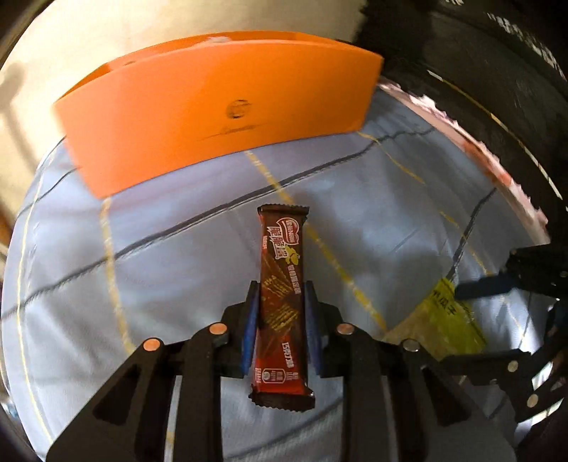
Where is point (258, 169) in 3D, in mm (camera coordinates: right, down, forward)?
(-20, -61, 200)

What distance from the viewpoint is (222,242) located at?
0.500 ft

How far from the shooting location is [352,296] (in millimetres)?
137

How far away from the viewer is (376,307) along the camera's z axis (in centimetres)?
13.4

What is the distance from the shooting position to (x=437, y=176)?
0.777 feet

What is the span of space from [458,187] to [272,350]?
319mm

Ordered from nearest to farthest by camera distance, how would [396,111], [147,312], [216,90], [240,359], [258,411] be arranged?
[240,359], [258,411], [147,312], [216,90], [396,111]

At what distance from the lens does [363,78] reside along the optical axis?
190 mm

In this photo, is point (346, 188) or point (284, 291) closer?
point (284, 291)

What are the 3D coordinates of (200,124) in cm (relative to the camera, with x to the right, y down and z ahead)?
(-7.0, -9.6, 16.5)

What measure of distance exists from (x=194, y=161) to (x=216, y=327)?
168 mm

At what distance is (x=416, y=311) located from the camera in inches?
5.15

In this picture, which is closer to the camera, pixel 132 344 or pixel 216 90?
pixel 132 344

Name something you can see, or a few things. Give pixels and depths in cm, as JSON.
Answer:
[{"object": "orange box", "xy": [212, 117], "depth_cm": 16.6}, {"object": "chocolate bar", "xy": [282, 284], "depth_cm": 11.3}, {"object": "blue checked cloth", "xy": [159, 248], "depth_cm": 14.4}]

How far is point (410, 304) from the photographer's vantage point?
136 millimetres

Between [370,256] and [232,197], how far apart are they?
0.393 ft

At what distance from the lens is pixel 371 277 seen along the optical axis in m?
0.147

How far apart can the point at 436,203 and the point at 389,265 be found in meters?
0.121
